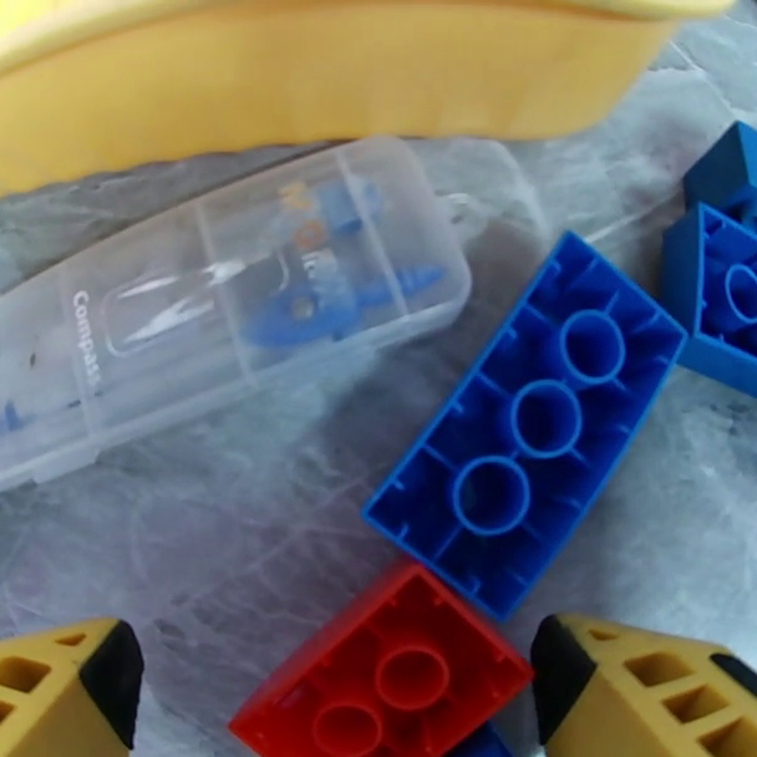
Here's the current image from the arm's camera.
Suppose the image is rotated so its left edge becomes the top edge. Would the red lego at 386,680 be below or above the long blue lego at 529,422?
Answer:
above
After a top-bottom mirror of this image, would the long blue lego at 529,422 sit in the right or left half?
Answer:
right
